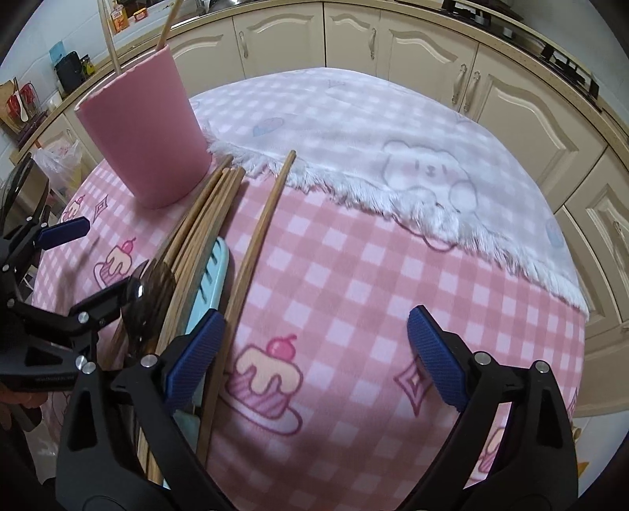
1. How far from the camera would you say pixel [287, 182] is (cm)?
16.6
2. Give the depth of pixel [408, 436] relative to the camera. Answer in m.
0.086
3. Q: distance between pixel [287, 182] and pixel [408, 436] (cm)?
17.3
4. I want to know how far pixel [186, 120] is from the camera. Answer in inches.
5.5
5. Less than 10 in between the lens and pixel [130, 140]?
Yep.
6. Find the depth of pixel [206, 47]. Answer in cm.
69.8
